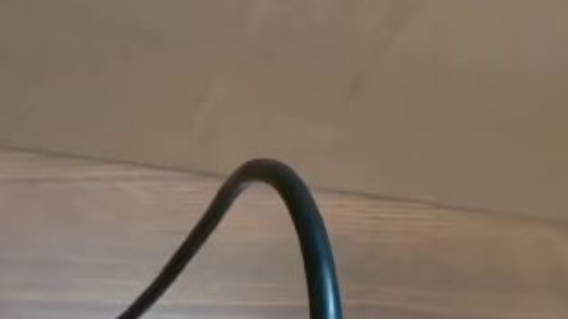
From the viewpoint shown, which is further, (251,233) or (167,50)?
(251,233)

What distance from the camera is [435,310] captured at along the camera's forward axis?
0.74m

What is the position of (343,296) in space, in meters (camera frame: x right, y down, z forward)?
(0.072, 0.163, 0.703)

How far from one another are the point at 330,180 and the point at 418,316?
0.20 m

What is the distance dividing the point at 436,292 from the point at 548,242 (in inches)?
10.64

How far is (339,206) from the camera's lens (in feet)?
2.56

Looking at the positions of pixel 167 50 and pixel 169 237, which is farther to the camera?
pixel 169 237

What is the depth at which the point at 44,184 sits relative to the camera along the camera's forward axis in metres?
0.64

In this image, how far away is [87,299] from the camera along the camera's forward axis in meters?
0.59

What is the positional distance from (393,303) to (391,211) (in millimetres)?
138

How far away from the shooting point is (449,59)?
0.61 m

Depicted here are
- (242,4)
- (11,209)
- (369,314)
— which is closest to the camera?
(242,4)

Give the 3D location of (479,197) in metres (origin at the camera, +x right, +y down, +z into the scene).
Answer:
(0.287, 0.055, 0.851)

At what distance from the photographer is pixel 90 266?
23.89 inches

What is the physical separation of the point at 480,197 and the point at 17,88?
0.61 m

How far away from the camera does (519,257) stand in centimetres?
86.5

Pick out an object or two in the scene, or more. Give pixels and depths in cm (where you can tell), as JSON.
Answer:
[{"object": "cardboard wall", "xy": [391, 6], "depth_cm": 54.3}, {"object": "black cable", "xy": [301, 213]}]

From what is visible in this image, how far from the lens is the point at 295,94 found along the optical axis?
627mm
